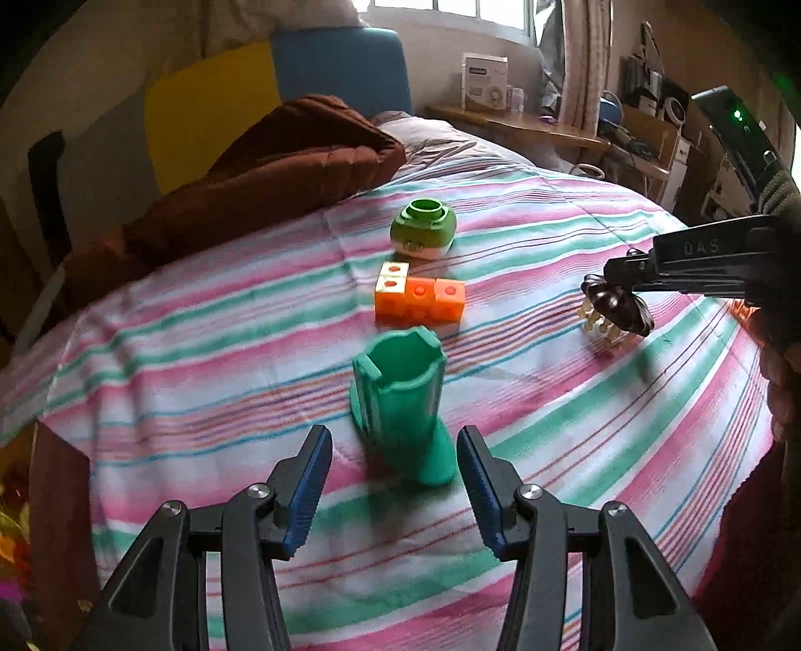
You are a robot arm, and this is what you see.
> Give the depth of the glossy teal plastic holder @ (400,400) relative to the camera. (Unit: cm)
~10.9 centimetres
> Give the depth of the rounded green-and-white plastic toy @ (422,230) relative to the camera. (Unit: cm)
~22.9 centimetres
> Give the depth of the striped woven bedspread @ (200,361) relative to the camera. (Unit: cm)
~18.5 centimetres
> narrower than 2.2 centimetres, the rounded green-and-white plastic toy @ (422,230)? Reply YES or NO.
NO
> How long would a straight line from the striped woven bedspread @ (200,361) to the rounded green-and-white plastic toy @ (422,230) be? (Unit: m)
~0.193 metres
